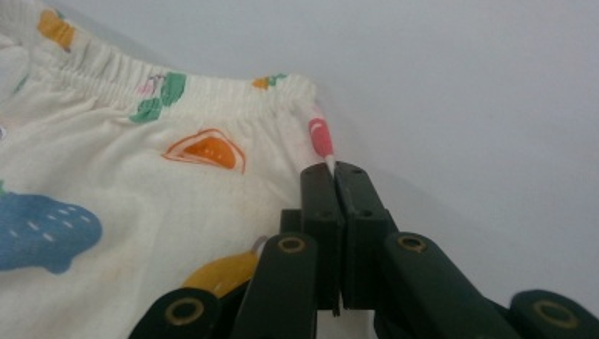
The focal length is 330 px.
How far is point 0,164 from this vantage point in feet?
0.353

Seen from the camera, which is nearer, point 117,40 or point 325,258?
point 325,258

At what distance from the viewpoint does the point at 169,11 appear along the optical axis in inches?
6.50

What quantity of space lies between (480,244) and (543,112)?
6.2cm

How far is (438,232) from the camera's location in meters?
0.112

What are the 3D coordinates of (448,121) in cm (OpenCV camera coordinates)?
(5.8, -1.8, 12.9)

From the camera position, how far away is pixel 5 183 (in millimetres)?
103

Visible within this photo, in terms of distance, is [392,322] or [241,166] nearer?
[392,322]

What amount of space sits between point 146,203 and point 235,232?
3.1cm

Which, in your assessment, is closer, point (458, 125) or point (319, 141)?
point (319, 141)

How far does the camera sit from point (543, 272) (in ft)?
0.342

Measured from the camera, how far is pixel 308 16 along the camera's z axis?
15.8 cm

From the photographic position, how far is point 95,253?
97 millimetres

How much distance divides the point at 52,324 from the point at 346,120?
114 mm

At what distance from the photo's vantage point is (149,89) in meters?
0.130

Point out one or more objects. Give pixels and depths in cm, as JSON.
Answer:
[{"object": "pants", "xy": [129, 178], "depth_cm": 10.9}]

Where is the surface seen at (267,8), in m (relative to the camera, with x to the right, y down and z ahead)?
(-0.016, -0.078, 0.162)

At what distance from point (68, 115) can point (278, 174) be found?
0.277ft
